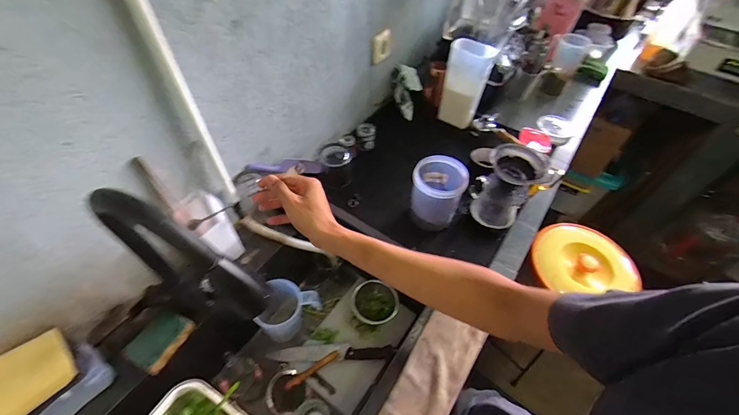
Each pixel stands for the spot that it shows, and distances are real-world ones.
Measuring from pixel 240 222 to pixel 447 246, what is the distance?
49.8 cm

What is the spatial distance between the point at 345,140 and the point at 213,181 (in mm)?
390

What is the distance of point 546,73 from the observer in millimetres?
1184

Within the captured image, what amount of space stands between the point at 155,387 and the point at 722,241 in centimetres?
228.5

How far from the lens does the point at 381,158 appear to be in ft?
3.128

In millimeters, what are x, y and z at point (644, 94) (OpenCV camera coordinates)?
(1149, -474, 1383)

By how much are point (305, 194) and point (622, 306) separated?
0.405m

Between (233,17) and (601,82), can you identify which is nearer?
(233,17)

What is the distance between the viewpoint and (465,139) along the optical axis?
3.474 ft

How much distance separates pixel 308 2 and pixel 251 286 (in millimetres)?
558

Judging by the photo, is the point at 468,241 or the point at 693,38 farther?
the point at 693,38

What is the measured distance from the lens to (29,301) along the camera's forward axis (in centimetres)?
49.8

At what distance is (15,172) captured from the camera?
15.94 inches

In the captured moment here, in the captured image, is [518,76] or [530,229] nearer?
[530,229]

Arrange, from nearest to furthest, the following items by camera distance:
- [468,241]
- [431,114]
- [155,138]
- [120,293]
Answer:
[155,138], [120,293], [468,241], [431,114]

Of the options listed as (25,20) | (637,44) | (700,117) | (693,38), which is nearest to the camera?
(25,20)

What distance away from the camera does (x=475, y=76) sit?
95.4cm

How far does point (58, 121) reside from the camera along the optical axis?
41.9cm

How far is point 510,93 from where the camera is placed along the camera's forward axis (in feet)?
3.738

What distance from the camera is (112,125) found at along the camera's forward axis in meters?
0.469

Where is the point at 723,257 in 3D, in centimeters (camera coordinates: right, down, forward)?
(168.8, 24.0, 157.6)

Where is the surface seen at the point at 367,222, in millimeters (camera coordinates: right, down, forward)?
(-5, 37, 832)

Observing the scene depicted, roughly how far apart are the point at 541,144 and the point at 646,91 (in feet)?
2.396
